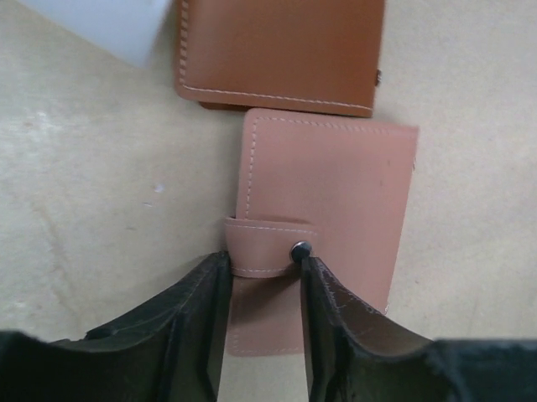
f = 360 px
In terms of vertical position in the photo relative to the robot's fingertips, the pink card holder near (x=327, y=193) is further up.
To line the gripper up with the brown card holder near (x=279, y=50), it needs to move 0.006m right.
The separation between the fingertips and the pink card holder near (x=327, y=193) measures 0.038m.
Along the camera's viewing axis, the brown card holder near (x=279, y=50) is 0.125m out.
